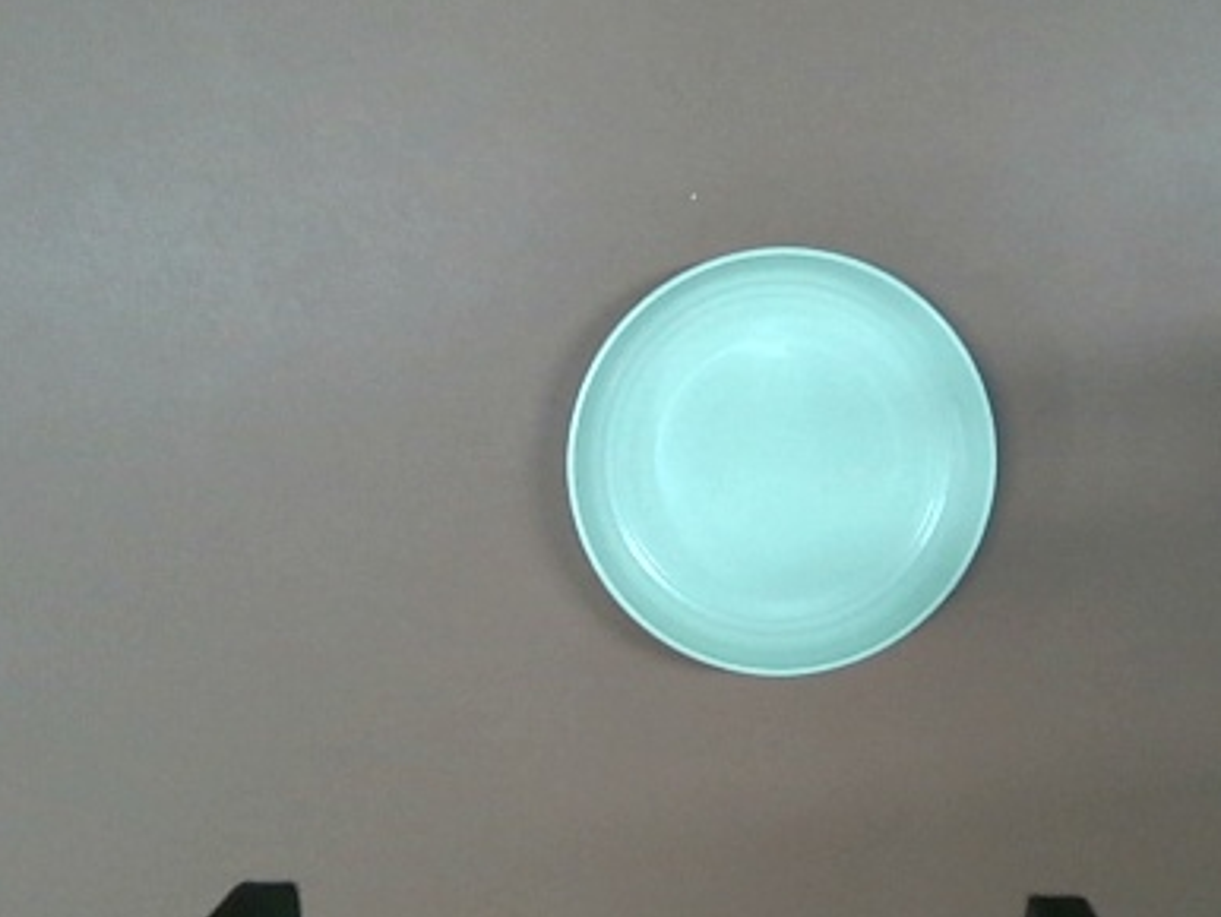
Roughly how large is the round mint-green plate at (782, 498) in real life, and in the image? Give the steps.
True span ≈ 18.4 cm
Edges: (782, 248), (782, 675)
Apparent span = 675 − 248 = 427 px
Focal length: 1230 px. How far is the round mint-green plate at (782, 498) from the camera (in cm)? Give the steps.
Depth = focal length × true span ÷ apparent span = 1230 × 18.4 ÷ 427 = 53.0 cm
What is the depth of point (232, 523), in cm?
54.3
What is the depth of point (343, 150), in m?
0.52
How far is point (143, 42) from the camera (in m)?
0.51
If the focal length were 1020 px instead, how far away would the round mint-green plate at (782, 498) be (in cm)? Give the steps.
Depth = focal length × true span ÷ apparent span = 1020 × 18.4 ÷ 427 = 44.0 cm
